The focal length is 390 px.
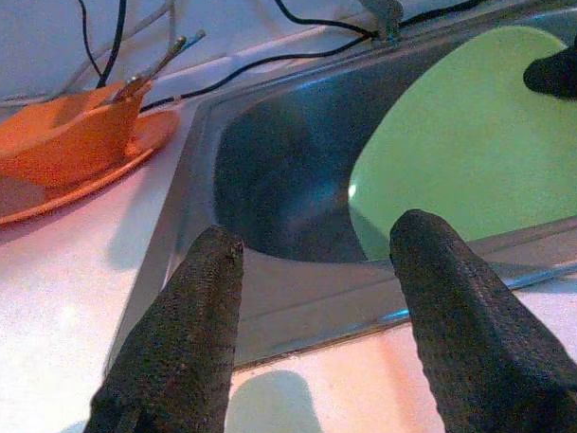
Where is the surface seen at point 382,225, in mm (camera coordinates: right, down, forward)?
(68, 6, 281)

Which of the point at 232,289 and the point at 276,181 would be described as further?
the point at 276,181

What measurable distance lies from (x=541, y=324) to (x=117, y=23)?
1.834 ft

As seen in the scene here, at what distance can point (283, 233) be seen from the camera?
47.8cm

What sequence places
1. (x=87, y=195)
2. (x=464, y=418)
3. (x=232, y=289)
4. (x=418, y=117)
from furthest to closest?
(x=87, y=195)
(x=418, y=117)
(x=232, y=289)
(x=464, y=418)

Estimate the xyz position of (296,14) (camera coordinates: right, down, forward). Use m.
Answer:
(0.010, -0.274, 0.518)

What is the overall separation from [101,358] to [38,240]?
0.173m

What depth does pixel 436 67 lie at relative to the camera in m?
0.291

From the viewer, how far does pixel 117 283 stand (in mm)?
219

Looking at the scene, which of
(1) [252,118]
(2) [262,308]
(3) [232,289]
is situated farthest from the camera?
(1) [252,118]

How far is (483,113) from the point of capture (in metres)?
0.251

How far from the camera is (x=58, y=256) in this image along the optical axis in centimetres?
26.7

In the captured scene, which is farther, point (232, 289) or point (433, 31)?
point (433, 31)

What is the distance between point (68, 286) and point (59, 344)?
49 mm

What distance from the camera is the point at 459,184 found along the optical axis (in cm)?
25.1

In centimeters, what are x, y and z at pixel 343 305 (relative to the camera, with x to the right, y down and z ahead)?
(2.3, 3.7, 15.8)

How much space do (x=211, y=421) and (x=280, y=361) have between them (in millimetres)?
78

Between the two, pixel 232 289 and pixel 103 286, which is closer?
pixel 232 289

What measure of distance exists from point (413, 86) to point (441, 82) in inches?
0.91

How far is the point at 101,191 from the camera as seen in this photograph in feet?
1.143

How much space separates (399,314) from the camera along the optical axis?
0.477 feet

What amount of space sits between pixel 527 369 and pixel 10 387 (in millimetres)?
213

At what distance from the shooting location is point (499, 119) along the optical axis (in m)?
0.241
